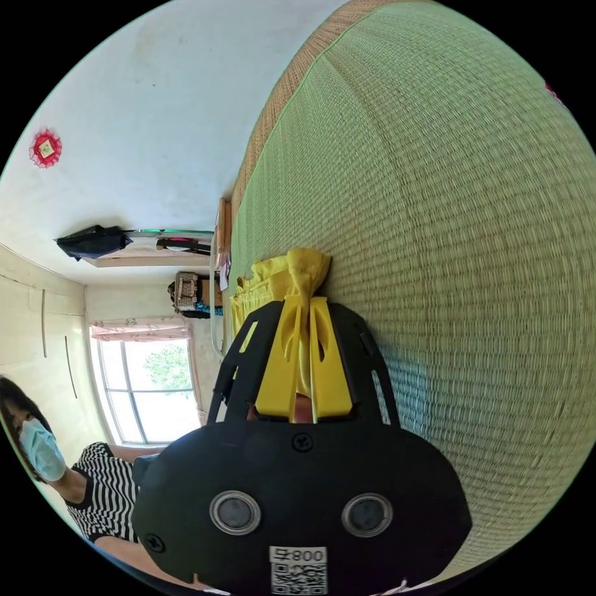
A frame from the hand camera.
Of pixel (261, 245) and pixel (155, 237), which lies nearer to the camera? Answer in a sentence.
It's pixel (261, 245).
Of pixel (382, 211) and pixel (466, 258), which lies nearer to the camera? Answer in a sentence.
It's pixel (466, 258).
Of pixel (299, 140) and pixel (375, 236), which lies nearer to the camera? Answer in a sentence.
It's pixel (375, 236).
